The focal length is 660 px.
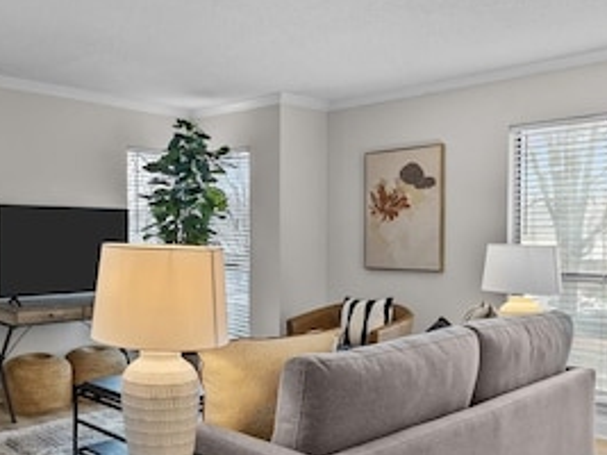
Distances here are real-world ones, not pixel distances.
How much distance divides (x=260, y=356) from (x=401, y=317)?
279 cm

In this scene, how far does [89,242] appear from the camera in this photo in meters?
4.93

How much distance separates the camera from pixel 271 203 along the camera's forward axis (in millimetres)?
5627

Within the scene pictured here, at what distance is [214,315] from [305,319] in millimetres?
3446

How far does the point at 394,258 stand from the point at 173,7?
291 cm

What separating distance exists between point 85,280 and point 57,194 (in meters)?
0.73

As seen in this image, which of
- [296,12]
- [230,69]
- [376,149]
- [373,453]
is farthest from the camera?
[376,149]

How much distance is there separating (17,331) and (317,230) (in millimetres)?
2697

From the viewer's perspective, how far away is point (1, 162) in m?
4.57

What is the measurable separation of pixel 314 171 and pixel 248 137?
2.13 ft

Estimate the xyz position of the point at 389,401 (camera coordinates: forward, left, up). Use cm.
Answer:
(220, -26, -56)

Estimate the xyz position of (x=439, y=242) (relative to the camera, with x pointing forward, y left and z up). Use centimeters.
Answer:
(534, -98, -12)

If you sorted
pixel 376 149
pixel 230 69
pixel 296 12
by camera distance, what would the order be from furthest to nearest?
1. pixel 376 149
2. pixel 230 69
3. pixel 296 12

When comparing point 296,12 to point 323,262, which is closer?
point 296,12

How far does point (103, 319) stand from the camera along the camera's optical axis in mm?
1832

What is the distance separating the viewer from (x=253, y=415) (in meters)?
2.24

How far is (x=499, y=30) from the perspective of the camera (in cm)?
413

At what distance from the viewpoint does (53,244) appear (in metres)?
4.69

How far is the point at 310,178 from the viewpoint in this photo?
231 inches

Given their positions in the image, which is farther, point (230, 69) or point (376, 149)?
point (376, 149)

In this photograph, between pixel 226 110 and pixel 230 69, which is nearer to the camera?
pixel 230 69

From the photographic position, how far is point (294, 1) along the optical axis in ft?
11.3

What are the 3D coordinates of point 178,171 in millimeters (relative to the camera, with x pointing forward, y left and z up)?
(5327, 1041, 454)
